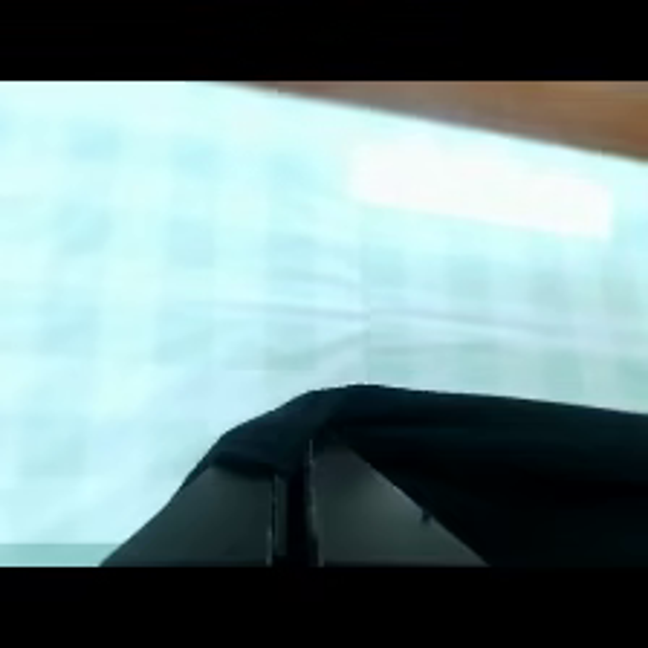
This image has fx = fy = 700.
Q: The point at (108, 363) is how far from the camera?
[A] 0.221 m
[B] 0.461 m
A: B
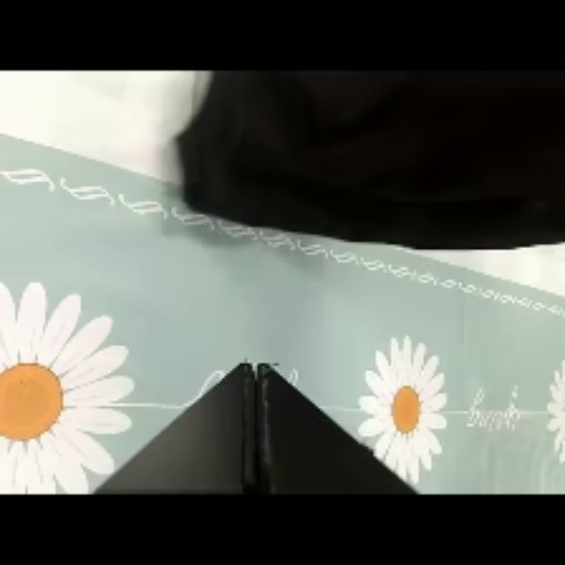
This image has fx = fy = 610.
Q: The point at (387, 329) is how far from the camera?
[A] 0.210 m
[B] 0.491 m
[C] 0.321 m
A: B
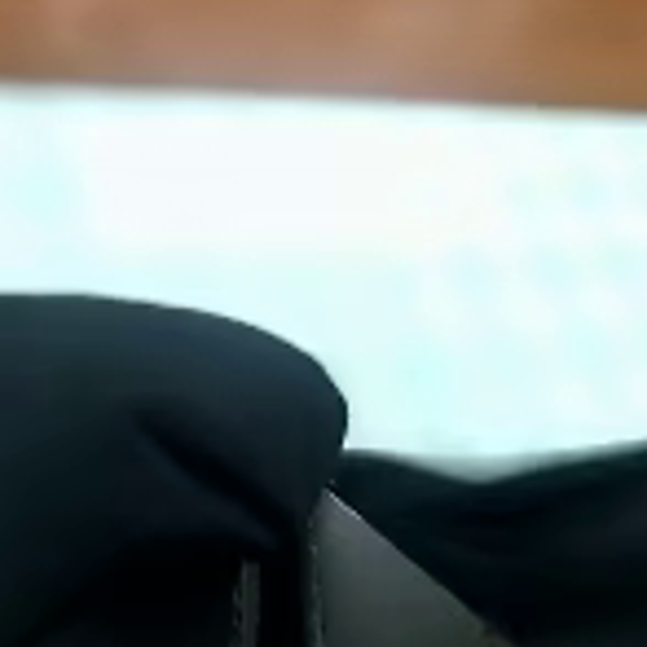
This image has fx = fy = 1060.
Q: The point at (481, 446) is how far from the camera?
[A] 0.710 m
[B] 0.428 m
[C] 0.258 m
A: A
